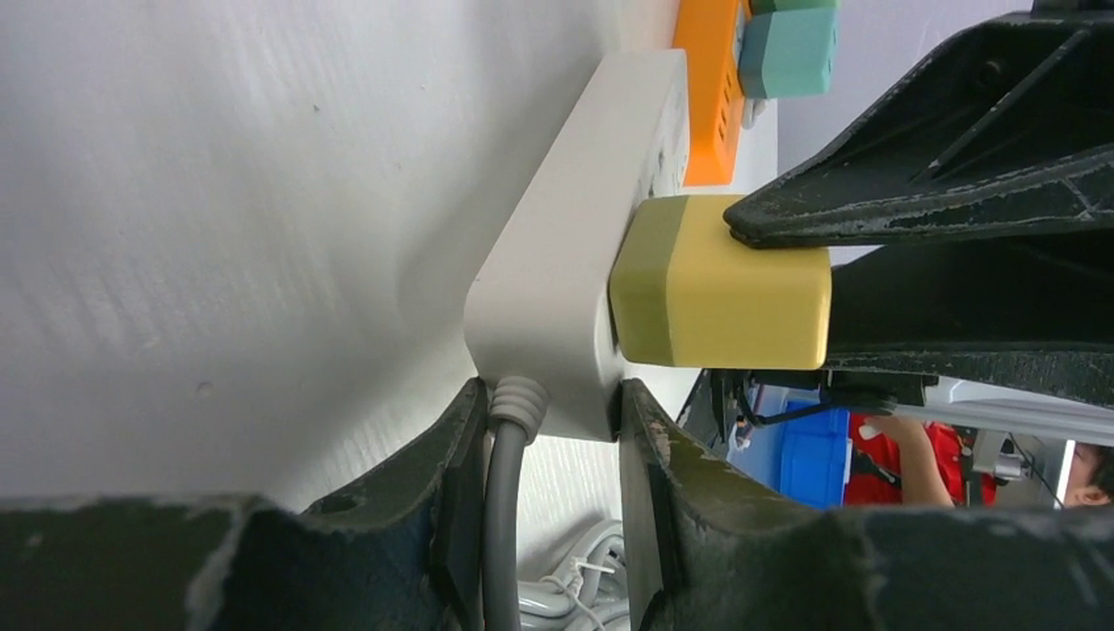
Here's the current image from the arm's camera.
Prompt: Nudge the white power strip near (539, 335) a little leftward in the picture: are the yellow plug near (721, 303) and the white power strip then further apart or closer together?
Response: further apart

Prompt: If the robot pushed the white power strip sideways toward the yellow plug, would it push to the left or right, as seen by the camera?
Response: right

